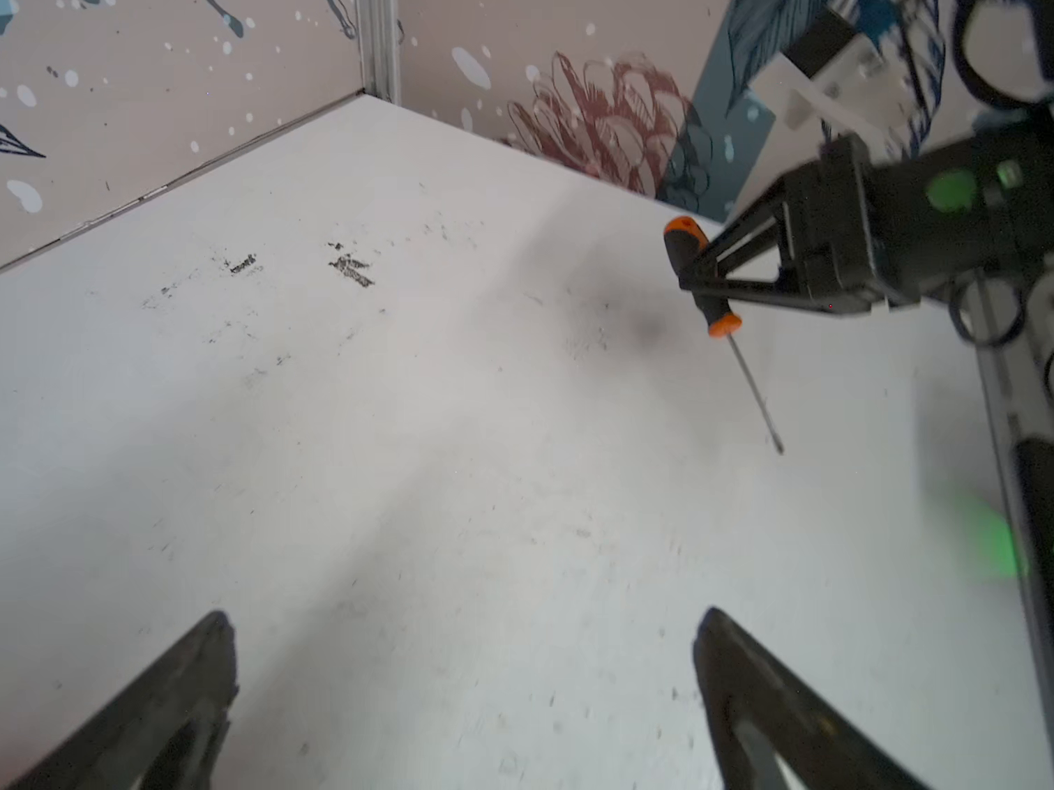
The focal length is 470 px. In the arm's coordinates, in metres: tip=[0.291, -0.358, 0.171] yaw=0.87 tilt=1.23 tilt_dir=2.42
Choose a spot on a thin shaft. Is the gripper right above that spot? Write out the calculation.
Thin shaft: at (753, 386)
Going straight down, the gripper lands at: (436, 750)
Offset right in the image ≈ 0.232 m
Offset up in the image ≈ 0.202 m
Image right, in the arm's axes = (cos(yaw), sin(yaw)) = (cos(0.87), sin(0.87)) = (0.645, 0.764)
Image up, in the arm's axes = (-sin(yaw), cos(yaw)) = (-0.764, 0.645)
Move = offset right × image right + offset up × image up = 0.232 × (0.645, 0.764) + 0.202 × (-0.764, 0.645) = (-0.005, 0.308) m
Goal = tip + move = (0.291, -0.358) + (-0.005, 0.308) = (0.286, -0.050) m
Distance to move = √((-0.005)² + 0.308²) = 0.308 m
Lined up (within 0.02 m)? 0.308 ≥ 0.02, so no
